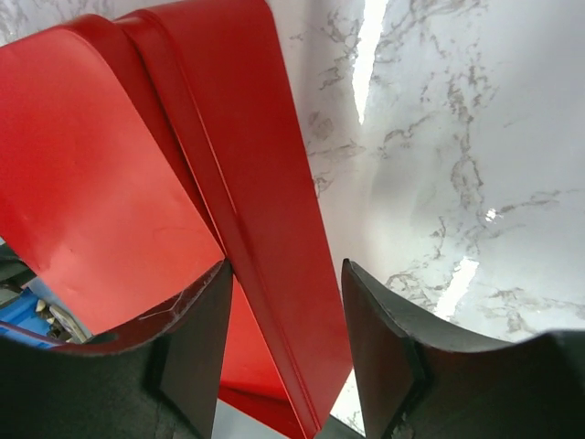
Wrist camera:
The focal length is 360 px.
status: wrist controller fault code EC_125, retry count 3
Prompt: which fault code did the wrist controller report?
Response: The wrist controller reported fault code EC_125.

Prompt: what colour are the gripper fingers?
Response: The gripper fingers are black.

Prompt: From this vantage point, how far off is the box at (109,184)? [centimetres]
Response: 14.2 centimetres

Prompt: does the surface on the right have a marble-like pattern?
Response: Yes, it has marble-like veining.

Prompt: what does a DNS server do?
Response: It translates domain names into IP addresses.

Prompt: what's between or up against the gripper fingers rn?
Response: A red, box-like object is between the fingers, and the left finger looks to be up against it.

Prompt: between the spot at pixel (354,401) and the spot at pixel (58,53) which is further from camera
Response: the spot at pixel (354,401)

